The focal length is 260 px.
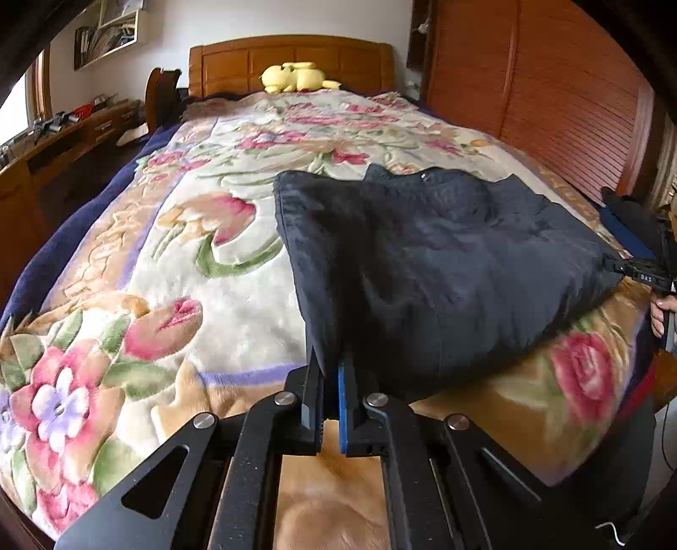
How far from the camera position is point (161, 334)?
0.609 feet

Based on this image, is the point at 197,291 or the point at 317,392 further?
the point at 197,291

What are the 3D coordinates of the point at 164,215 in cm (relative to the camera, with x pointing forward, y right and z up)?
(32.8, -25.3, 10.6)

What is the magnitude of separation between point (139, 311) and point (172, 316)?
0.136ft

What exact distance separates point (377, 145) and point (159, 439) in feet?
2.26

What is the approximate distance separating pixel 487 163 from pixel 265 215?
2.181 feet

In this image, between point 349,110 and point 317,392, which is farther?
point 349,110

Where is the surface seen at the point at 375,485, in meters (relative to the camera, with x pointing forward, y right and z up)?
(0.110, 0.024, -0.108)

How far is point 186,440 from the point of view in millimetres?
52

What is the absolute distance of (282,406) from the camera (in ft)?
0.23

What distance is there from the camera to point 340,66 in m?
1.25

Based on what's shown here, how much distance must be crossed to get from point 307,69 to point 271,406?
1.62 m

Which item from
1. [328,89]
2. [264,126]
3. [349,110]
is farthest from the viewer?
[328,89]

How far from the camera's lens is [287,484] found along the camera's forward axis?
10.4 cm

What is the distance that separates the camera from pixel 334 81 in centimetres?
130.0

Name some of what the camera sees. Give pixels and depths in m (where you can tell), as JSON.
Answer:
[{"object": "wooden desk", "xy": [63, 140]}, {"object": "wooden slatted wardrobe", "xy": [549, 93]}, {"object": "large black garment", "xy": [439, 262]}, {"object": "flowered blanket", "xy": [177, 262], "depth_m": 0.258}, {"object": "wooden headboard", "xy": [290, 56]}]

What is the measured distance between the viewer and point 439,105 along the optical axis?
1180 mm

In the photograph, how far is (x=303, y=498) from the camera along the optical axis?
99mm
